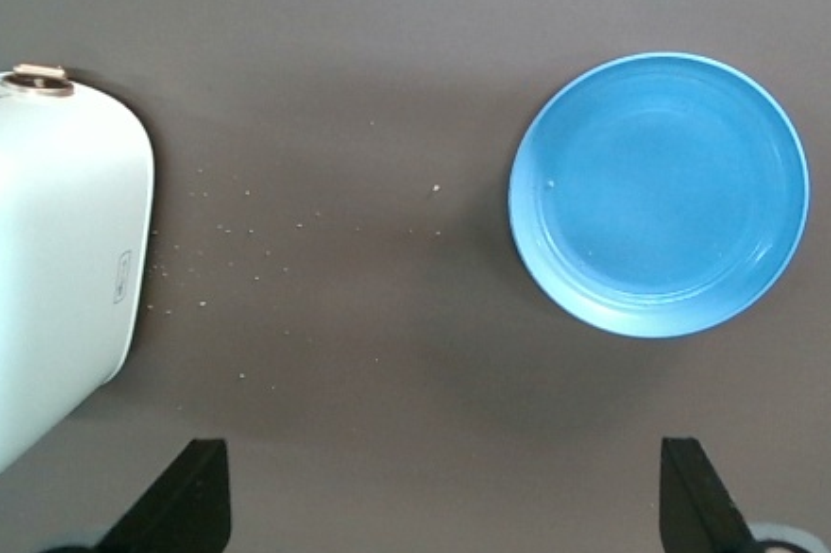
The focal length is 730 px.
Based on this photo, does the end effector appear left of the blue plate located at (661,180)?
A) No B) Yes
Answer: B
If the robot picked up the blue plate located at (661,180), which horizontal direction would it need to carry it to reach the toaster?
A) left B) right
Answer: A
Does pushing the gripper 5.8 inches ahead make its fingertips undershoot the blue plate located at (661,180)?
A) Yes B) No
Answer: A
